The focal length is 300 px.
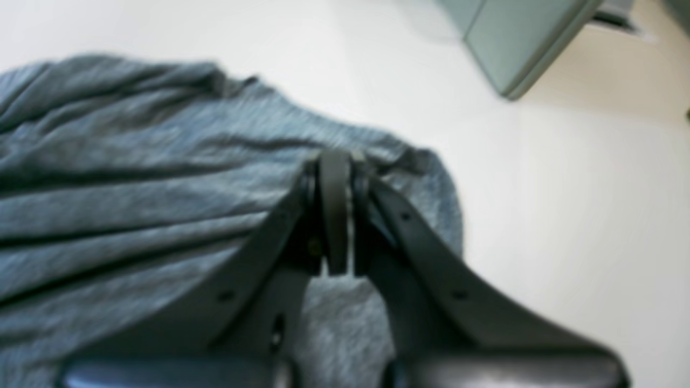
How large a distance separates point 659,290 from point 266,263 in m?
0.301

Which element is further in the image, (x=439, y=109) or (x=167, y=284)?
(x=439, y=109)

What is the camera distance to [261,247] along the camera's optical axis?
7.3 centimetres

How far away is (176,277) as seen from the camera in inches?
6.27

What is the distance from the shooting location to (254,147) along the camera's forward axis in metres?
0.198

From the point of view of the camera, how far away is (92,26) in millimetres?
252

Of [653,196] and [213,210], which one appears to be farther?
[653,196]

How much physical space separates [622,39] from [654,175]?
264mm

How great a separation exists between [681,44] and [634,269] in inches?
18.54

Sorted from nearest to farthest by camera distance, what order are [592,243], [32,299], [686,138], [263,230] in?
[263,230] → [32,299] → [592,243] → [686,138]

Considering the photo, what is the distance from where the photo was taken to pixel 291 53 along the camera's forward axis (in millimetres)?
279

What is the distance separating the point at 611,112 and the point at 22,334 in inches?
19.89

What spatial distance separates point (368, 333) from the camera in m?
0.166

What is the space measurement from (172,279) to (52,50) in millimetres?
226

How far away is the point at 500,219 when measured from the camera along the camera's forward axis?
227mm

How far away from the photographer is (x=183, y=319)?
5.1cm

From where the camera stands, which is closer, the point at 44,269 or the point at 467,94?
the point at 44,269

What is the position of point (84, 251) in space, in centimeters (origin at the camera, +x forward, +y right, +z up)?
(15.6, -13.9, -3.0)

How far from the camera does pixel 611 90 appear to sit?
0.340m

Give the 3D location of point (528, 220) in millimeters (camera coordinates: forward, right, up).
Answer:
(231, 142, -20)

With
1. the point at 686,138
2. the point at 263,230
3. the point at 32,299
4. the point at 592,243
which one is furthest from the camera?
the point at 686,138

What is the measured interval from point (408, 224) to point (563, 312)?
0.190 metres

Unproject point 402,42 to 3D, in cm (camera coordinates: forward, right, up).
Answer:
(31.6, 6.1, 16.2)
